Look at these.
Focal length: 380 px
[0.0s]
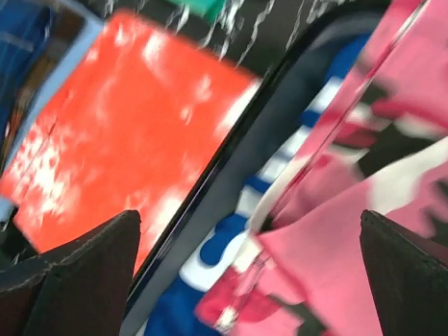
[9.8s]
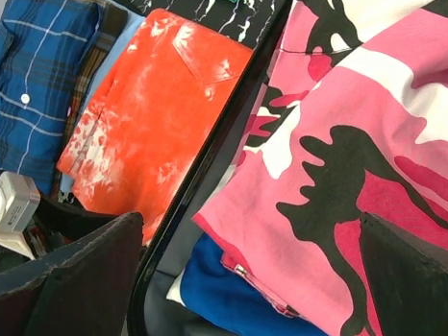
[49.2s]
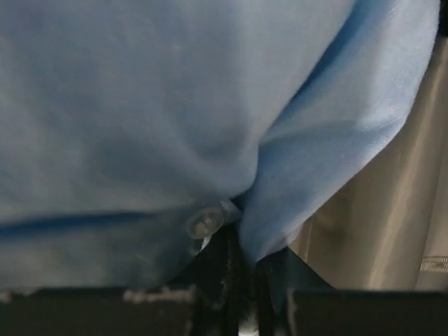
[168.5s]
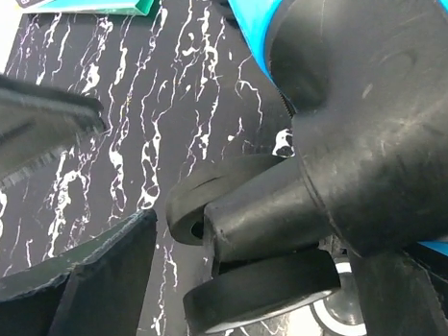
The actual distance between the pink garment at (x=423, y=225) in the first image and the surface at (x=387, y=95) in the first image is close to 8cm.
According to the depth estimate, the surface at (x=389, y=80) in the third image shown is 9cm from the camera.
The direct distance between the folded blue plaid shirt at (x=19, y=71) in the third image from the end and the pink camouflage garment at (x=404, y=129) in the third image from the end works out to 49cm.
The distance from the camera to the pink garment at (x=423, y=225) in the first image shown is 20cm.
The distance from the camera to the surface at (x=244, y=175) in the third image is 10cm.
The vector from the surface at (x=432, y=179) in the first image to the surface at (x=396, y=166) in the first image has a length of 2cm.
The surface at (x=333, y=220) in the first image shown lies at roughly 22cm from the camera.
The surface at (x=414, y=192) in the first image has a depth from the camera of 20cm.
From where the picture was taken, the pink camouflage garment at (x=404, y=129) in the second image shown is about 24cm away.
